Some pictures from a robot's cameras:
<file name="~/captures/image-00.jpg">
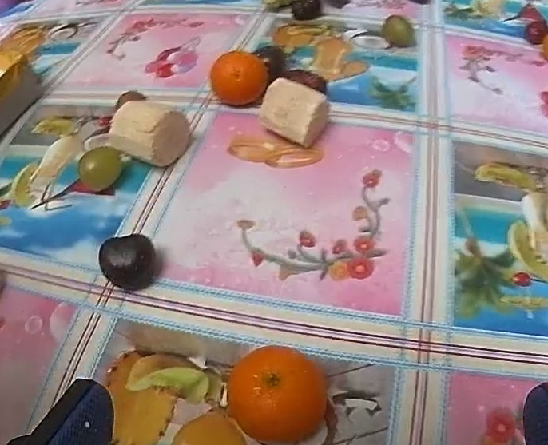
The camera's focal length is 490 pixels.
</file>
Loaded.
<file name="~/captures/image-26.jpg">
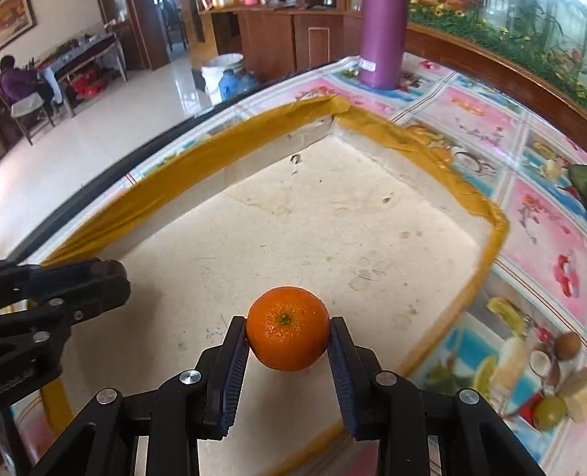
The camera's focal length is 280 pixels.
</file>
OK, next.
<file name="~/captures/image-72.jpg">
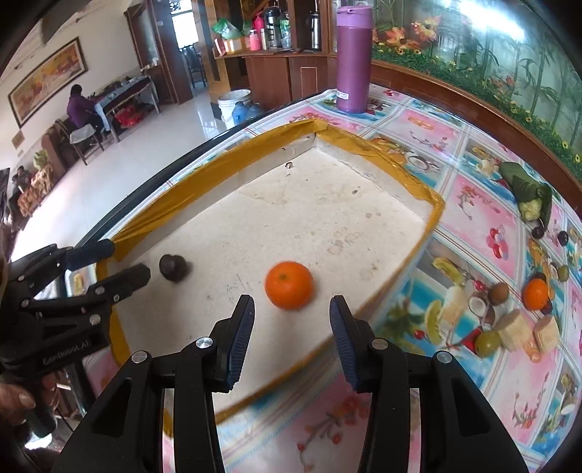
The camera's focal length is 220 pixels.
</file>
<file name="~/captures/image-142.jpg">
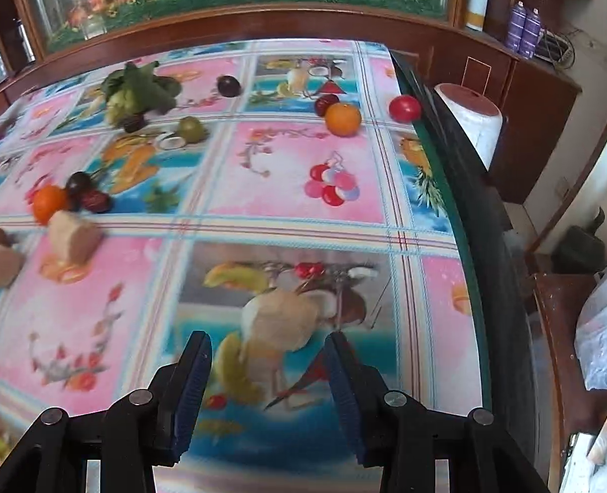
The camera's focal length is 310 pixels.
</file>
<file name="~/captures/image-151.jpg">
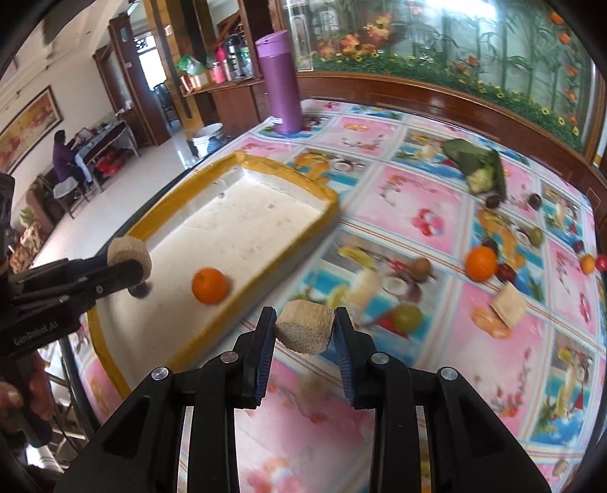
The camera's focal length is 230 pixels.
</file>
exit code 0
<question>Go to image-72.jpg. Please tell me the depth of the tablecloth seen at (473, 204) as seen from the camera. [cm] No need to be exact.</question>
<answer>22cm or so.</answer>
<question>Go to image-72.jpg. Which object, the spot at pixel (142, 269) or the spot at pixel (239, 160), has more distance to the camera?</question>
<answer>The spot at pixel (239, 160), it's more distant.</answer>
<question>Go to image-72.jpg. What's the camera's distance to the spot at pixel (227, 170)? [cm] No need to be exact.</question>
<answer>About 22cm from the camera.</answer>
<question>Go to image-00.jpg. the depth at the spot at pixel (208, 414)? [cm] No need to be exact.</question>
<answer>Roughly 18cm.</answer>
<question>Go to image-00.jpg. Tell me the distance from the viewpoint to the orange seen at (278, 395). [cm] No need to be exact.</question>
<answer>Roughly 16cm.</answer>
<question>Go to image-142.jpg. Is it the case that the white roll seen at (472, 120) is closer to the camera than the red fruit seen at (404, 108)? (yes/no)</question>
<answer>no</answer>
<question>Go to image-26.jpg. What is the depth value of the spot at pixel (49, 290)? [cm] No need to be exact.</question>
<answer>11cm, roughly.</answer>
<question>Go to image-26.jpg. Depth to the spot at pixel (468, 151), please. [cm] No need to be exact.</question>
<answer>It's roughly 26cm from the lens.</answer>
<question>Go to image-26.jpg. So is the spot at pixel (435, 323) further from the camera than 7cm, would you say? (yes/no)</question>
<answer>yes</answer>
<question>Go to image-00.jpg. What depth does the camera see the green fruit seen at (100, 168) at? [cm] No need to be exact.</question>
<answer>The camera is 25cm from the green fruit seen at (100, 168).</answer>
